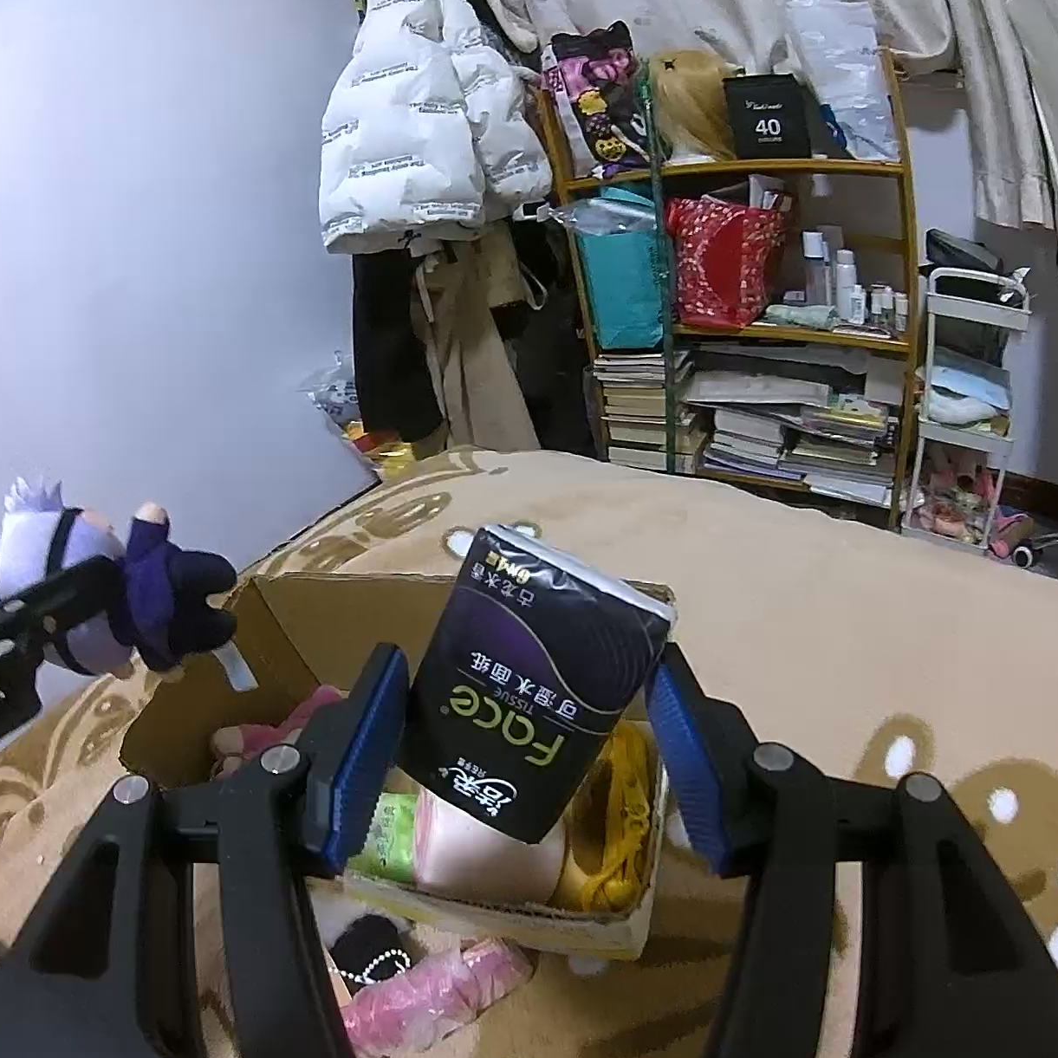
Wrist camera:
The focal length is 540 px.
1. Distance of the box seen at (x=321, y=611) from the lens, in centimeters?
Estimated at 29.1 cm.
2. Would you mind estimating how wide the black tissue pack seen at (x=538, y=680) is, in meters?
Best guess: 0.043 m.
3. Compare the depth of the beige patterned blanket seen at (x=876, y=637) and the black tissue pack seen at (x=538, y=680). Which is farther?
It would be the beige patterned blanket.
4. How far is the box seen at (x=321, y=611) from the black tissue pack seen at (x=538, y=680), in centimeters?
Best guess: 22.2 cm.
